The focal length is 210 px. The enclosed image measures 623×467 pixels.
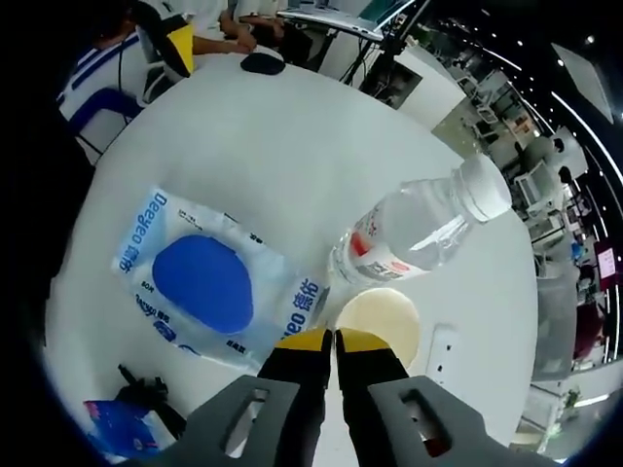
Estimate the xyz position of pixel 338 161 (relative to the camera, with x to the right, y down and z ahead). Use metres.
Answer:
(0.012, -0.108, 0.283)

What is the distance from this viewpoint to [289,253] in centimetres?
21.3

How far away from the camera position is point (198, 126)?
225mm

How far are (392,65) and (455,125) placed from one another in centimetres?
179.0

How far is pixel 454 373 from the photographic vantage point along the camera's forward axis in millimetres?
228

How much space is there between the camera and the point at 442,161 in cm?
40.4

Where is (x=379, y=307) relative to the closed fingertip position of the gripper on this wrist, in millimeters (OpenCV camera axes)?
(25, -4, 14)

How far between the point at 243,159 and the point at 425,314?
0.316 m

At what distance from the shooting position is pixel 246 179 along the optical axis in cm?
22.5

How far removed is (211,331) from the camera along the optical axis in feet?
0.494

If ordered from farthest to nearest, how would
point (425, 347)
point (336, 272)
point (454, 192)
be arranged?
1. point (425, 347)
2. point (336, 272)
3. point (454, 192)

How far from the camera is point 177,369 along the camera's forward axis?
0.423 ft

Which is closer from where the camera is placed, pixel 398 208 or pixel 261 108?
pixel 398 208

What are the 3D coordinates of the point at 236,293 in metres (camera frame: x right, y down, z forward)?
(-0.083, 0.050, 0.166)

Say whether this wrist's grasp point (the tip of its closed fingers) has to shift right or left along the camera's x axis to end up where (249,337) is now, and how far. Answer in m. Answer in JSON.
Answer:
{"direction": "left", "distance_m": 0.082}

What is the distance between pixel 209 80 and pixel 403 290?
0.505 meters

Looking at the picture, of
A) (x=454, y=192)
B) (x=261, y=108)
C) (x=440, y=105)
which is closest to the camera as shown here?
(x=454, y=192)

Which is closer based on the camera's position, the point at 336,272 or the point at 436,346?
the point at 336,272

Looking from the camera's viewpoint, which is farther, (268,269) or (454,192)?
(268,269)

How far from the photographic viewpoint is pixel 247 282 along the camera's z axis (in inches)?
6.78

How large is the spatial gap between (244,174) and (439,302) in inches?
12.38

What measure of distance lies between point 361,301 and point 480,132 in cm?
445.5

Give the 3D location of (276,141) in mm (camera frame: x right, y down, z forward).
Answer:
(-74, -134, 260)

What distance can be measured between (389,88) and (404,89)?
250mm

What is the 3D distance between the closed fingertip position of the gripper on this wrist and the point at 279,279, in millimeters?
82

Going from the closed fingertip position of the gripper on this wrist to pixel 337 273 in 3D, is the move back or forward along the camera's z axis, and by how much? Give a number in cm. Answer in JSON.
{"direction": "forward", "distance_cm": 7.7}

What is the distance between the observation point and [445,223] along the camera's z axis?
10.3 centimetres
